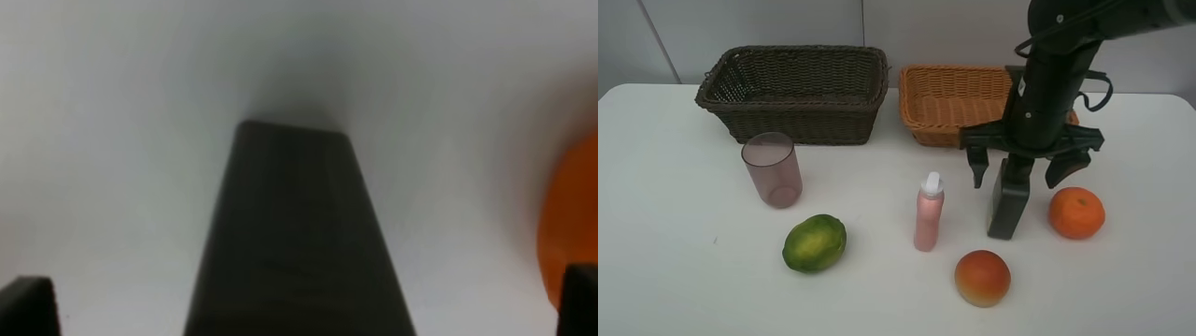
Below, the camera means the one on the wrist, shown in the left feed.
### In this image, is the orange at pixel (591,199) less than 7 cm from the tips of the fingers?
no

